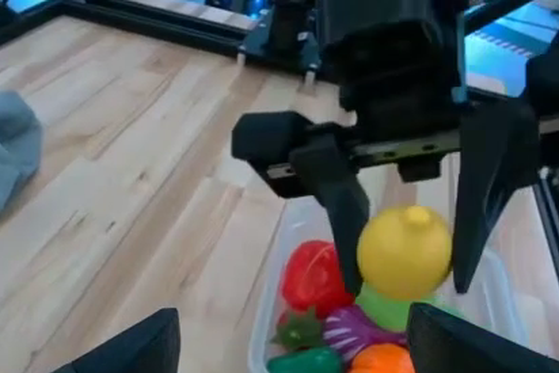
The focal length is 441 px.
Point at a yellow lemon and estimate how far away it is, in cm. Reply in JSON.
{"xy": [407, 251], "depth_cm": 19.5}
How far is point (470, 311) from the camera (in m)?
0.355
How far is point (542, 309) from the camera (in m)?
0.397
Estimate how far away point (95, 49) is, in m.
0.640
